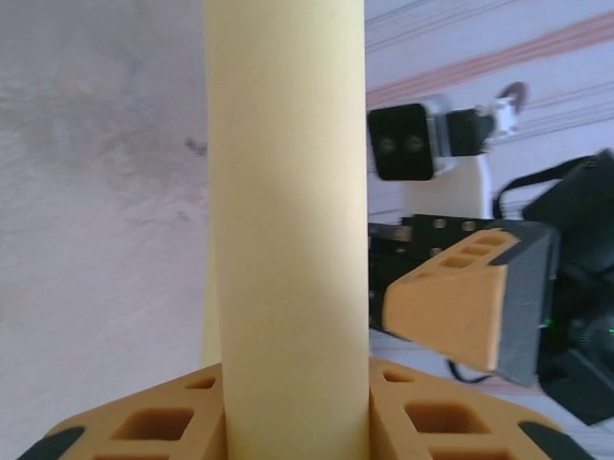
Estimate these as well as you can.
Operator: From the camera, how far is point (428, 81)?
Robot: Looking through the camera, point (428, 81) is about 25.2 inches away.
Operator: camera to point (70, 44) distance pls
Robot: Point (70, 44) has a depth from the camera of 11.1 inches.
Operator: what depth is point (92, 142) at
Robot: The distance between the lens and point (92, 142) is 11.4 inches.
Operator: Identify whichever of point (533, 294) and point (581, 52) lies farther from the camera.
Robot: Out of point (533, 294) and point (581, 52), the one further from the camera is point (581, 52).
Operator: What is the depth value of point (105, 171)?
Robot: From the lens, point (105, 171) is about 11.7 inches away.
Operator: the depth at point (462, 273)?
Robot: The estimated depth of point (462, 273) from the camera is 5.4 inches.
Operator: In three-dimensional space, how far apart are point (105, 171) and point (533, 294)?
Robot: Going straight from point (105, 171) to point (533, 294) covers 10.9 inches.
